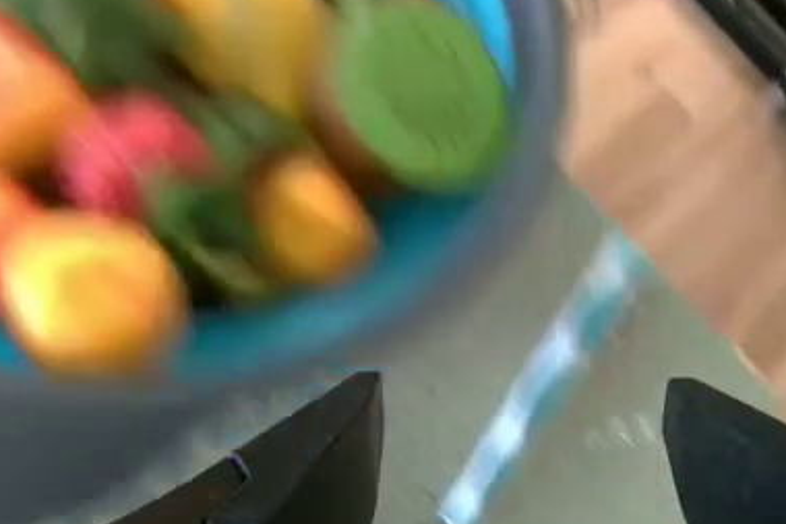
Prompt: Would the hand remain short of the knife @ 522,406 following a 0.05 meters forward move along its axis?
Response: Yes

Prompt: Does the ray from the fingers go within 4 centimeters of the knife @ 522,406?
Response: No

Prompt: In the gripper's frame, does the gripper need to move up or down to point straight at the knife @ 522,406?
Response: Down

